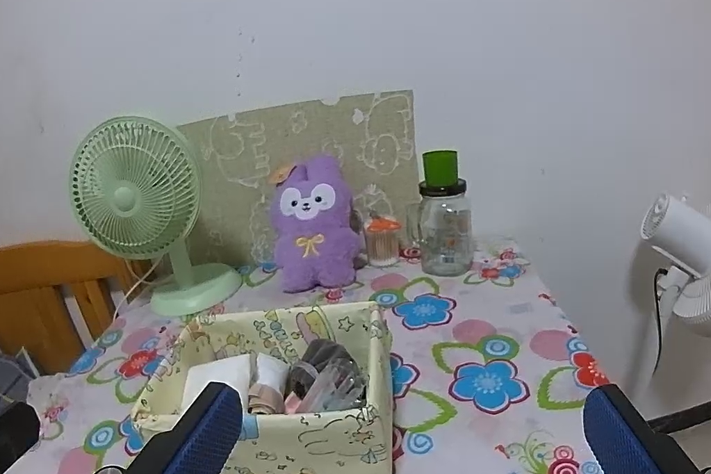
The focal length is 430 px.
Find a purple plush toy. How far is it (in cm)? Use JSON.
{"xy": [316, 244], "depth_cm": 63.8}
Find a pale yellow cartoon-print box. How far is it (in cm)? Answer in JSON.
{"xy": [320, 454], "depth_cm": 27.6}
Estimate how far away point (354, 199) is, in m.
0.753
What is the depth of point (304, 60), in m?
0.648
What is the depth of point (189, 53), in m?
0.619
